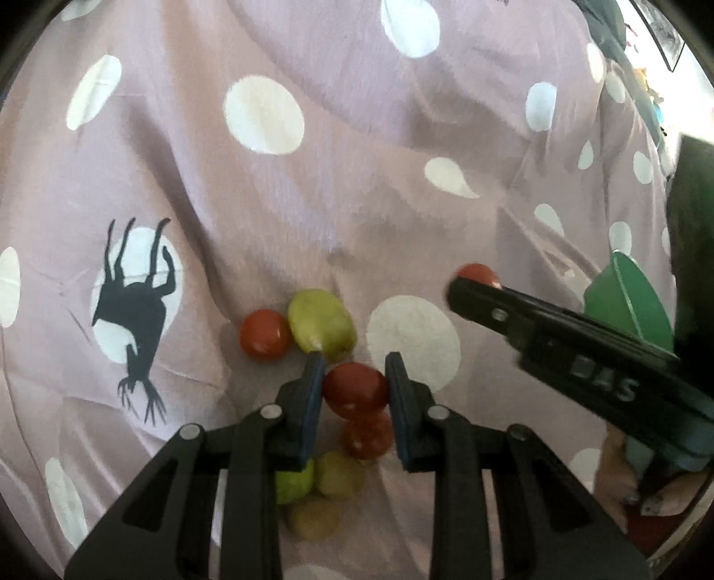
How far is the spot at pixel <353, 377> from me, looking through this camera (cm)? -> about 10.5 centimeters
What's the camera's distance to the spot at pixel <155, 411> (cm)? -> about 9.1 centimeters
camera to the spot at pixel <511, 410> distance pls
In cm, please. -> about 16.0 centimeters
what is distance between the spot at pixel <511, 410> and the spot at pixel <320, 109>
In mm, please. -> about 277 millimeters
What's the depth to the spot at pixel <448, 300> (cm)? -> about 13.2 centimeters
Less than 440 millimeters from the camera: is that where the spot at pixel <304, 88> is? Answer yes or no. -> yes
